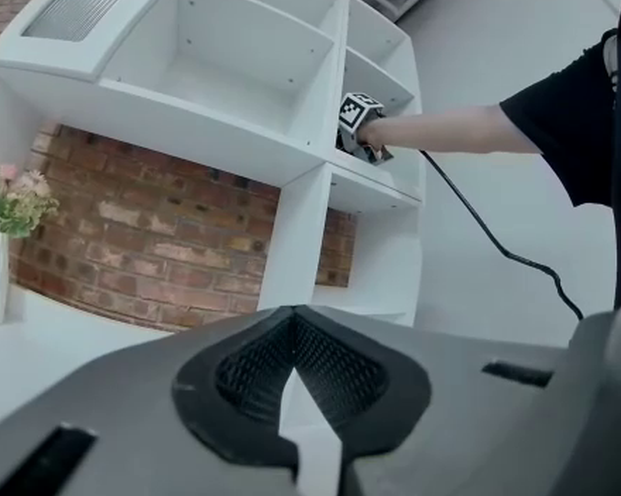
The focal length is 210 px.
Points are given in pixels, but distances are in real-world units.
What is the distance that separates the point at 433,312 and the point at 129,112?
103.0 centimetres

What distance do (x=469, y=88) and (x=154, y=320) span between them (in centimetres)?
139.1

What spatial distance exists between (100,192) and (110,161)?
8.9 centimetres

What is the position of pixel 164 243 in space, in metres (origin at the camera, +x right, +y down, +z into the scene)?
(-0.383, 0.001, 0.494)

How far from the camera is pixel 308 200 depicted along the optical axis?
0.40m

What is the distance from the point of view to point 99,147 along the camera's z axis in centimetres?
37.4

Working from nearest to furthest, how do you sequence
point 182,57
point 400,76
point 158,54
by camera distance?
point 158,54 < point 182,57 < point 400,76

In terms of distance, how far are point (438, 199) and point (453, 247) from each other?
204 millimetres

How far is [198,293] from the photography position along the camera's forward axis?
1.788 ft

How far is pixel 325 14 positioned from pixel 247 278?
0.90 meters

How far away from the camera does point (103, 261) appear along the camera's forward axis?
0.42 metres

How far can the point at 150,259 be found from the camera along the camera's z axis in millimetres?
479

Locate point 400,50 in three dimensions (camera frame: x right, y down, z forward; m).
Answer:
(0.350, -0.690, 0.541)

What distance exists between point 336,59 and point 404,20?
1.38m

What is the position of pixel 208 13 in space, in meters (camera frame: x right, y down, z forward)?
(-0.229, -0.531, 0.271)

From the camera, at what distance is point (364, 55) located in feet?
2.03

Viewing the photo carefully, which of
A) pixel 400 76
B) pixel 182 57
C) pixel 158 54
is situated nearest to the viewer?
pixel 158 54

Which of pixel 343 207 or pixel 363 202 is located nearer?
pixel 363 202

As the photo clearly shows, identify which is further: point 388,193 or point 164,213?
point 164,213

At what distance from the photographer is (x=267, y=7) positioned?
27.1 centimetres

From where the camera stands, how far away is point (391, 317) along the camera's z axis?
515 mm

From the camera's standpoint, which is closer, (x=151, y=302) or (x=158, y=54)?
(x=158, y=54)

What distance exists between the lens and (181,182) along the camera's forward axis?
49.8cm
